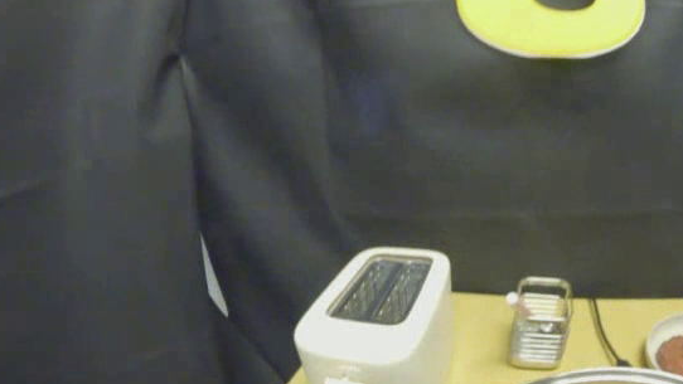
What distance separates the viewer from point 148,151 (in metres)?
0.74

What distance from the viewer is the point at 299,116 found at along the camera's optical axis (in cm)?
65.6

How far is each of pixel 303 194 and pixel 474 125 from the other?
31.7cm

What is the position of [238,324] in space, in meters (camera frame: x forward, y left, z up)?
(0.859, 0.247, -0.335)

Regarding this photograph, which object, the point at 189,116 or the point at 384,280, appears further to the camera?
the point at 189,116

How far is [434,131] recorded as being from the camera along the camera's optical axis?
593 mm

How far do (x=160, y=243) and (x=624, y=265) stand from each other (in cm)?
87.6

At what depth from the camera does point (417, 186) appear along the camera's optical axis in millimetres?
630

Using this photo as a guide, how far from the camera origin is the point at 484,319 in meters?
0.59

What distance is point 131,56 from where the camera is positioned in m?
0.71

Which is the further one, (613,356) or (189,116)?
(189,116)

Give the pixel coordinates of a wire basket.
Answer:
[541,324]

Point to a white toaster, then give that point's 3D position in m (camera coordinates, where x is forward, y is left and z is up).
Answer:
(378, 339), at (0.351, -0.030, -0.156)

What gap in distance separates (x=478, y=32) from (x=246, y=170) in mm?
472

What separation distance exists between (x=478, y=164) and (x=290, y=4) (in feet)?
1.42

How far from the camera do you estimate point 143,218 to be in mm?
744

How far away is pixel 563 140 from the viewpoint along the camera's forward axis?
1.749 feet

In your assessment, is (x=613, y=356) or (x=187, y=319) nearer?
(x=613, y=356)

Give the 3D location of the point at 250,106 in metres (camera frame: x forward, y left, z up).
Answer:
(0.682, 0.165, 0.168)
